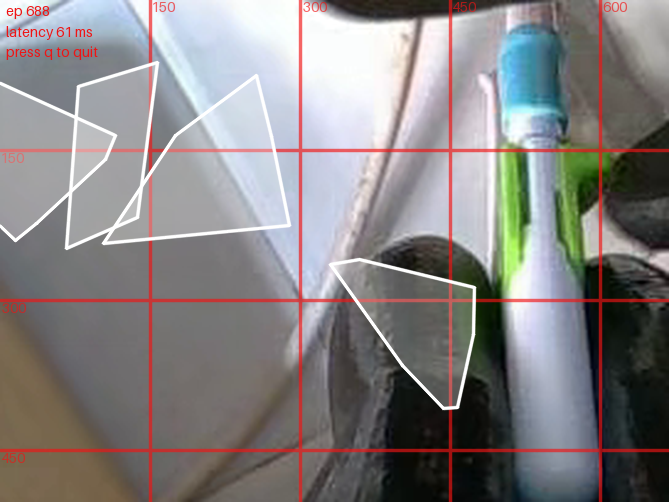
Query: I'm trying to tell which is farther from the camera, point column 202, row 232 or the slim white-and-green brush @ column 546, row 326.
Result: point column 202, row 232
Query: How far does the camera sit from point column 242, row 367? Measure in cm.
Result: 49.8
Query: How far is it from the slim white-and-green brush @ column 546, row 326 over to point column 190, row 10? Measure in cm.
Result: 42.7
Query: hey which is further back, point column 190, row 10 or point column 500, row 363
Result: point column 190, row 10
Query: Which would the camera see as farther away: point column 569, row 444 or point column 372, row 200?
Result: point column 372, row 200
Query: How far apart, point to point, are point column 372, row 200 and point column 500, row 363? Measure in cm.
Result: 39.2
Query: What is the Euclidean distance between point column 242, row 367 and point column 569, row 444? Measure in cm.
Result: 43.1
